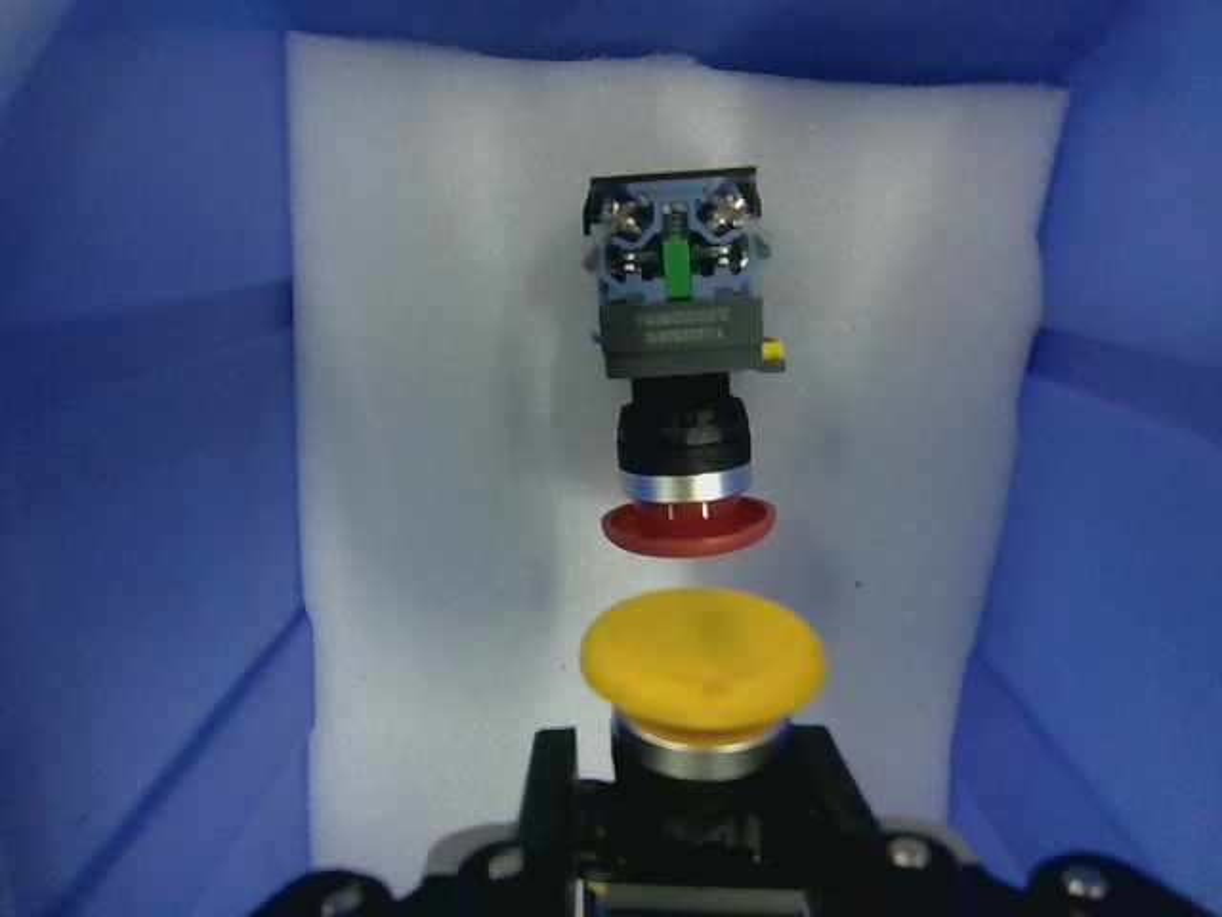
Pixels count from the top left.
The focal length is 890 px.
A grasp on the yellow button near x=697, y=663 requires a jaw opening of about 4.0 centimeters.
